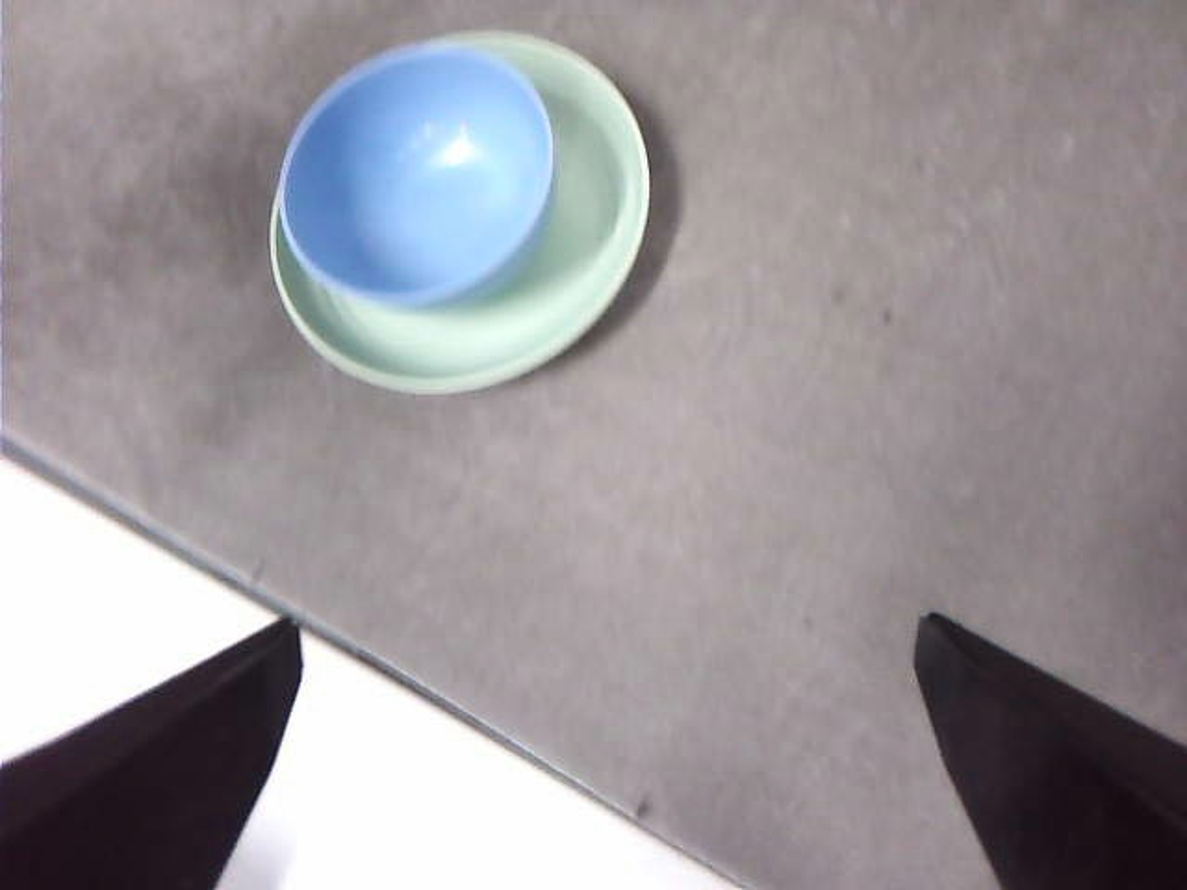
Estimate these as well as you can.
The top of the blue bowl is 2.6in above the table.
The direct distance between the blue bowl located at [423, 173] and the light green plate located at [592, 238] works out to 3.8in.
